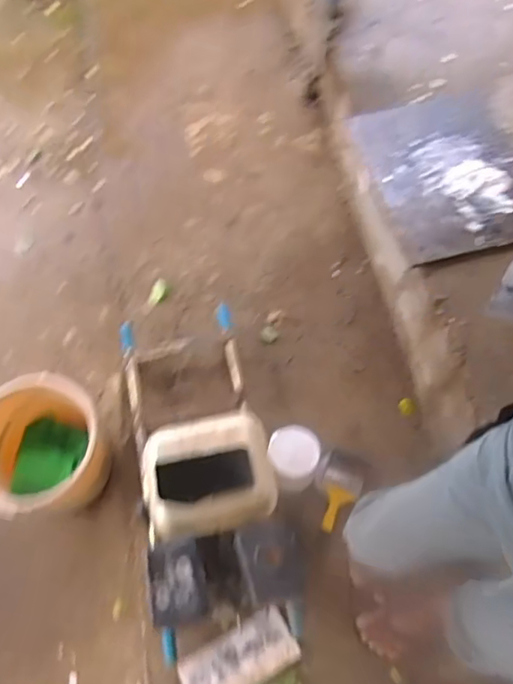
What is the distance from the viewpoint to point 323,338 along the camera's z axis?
1.516 m

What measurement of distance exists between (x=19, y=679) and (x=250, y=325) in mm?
1030

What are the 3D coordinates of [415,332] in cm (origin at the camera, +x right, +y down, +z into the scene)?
(40.6, -2.5, 144.0)

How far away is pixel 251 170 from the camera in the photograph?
1762 mm

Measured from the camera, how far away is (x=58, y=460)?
1366mm

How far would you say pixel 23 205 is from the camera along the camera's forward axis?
189.1 centimetres

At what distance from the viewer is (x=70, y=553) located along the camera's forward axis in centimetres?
138.9

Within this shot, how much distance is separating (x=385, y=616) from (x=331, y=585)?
0.132 meters

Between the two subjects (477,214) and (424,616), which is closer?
(424,616)

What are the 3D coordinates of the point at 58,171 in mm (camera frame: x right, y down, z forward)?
(-718, -617, 1989)

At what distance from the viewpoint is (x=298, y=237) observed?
1.682m

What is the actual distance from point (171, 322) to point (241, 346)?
28.0cm

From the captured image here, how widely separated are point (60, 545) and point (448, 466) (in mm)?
1079

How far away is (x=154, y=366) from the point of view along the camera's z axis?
1.438m

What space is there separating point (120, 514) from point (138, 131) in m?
1.349

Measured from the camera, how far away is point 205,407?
1434 millimetres

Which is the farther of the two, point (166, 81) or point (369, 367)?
point (166, 81)

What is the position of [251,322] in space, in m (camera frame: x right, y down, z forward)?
(-0.014, -0.055, 1.513)

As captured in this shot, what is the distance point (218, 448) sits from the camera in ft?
3.324

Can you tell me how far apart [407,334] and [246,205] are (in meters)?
0.646

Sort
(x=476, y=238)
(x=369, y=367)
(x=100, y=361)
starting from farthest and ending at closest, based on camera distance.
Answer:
(x=100, y=361)
(x=369, y=367)
(x=476, y=238)

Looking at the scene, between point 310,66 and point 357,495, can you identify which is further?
point 310,66

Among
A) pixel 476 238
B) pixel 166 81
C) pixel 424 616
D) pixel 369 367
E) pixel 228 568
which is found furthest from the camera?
pixel 166 81
